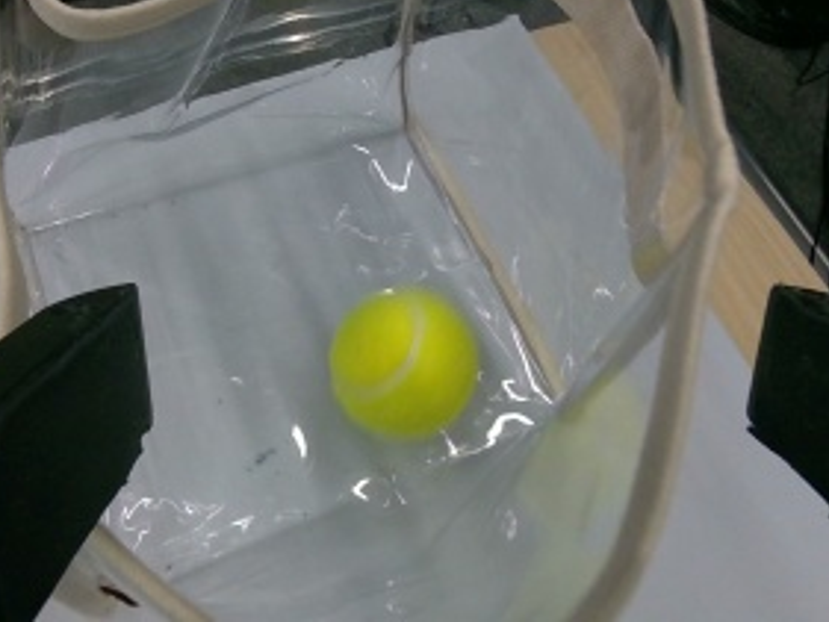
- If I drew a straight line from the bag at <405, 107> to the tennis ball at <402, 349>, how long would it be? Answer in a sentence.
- The 3D distance between the bag at <405, 107> and the tennis ball at <402, 349> comes to 15.5 cm.
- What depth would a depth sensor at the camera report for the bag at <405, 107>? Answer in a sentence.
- Measured from the camera, the bag at <405, 107> is 38.6 cm away.
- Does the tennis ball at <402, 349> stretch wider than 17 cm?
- No
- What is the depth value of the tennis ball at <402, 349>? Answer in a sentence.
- From the lens, the tennis ball at <402, 349> is about 31.2 cm away.
